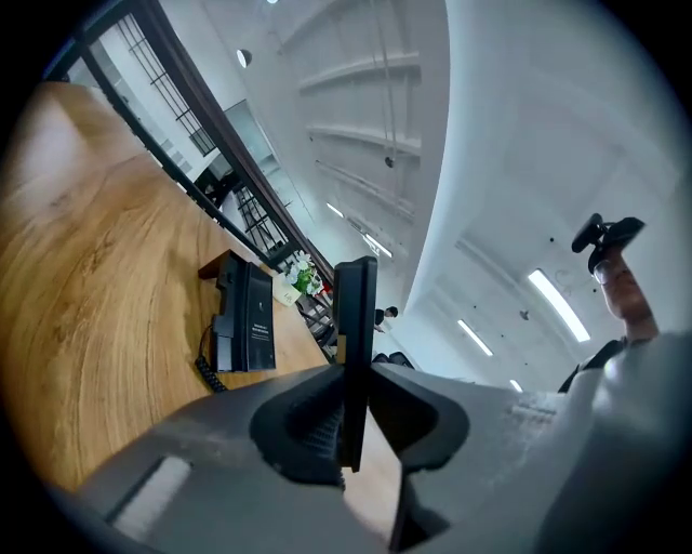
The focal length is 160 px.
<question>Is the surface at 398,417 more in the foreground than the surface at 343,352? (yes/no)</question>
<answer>yes</answer>
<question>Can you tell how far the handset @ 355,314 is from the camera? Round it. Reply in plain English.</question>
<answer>It's about 4 inches away.</answer>
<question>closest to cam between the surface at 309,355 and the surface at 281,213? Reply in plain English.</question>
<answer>The surface at 309,355 is nearer the lens.</answer>
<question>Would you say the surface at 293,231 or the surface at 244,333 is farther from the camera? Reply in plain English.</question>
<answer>The surface at 293,231 sits farther back.</answer>
